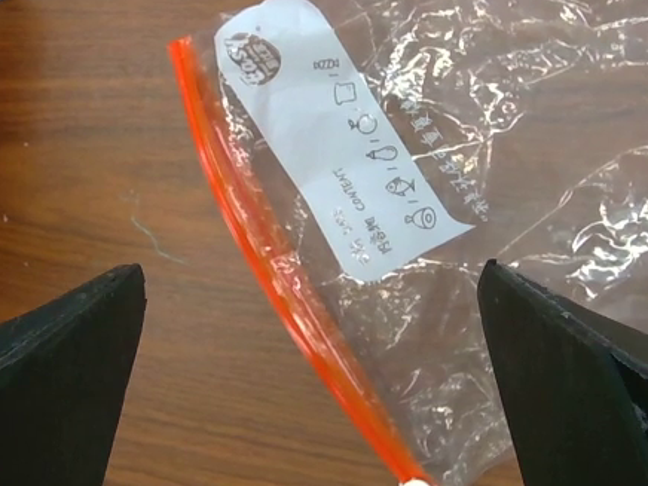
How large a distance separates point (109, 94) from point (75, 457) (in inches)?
10.25

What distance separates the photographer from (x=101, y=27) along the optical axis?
32.1 cm

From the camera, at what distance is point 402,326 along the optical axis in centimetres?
30.4

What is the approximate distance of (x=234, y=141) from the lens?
0.901 ft

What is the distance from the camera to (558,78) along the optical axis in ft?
0.915

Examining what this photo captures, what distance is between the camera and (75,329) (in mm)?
104

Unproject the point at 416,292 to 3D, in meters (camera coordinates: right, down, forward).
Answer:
(0.047, 0.025, 0.301)

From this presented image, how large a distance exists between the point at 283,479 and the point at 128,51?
0.252m

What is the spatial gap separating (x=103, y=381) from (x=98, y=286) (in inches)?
0.77

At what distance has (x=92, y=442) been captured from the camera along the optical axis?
0.116 metres

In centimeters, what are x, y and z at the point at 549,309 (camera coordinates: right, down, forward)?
(4.4, 1.3, 11.5)

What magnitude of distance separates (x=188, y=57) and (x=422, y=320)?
0.176m

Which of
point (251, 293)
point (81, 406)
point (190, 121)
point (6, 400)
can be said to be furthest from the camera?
point (251, 293)

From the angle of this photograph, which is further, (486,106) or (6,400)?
(486,106)

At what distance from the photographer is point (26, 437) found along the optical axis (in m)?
0.089

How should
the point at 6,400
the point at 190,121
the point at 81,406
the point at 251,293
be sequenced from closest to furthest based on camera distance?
the point at 6,400 < the point at 81,406 < the point at 190,121 < the point at 251,293

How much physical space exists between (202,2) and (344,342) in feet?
0.642

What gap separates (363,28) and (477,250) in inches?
4.98

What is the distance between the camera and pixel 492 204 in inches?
11.44

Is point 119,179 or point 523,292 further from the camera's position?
point 119,179

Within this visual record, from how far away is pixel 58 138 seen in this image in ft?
1.092

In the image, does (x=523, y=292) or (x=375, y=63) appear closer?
(x=523, y=292)

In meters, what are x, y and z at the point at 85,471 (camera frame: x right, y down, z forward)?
(-0.046, 0.044, 0.113)
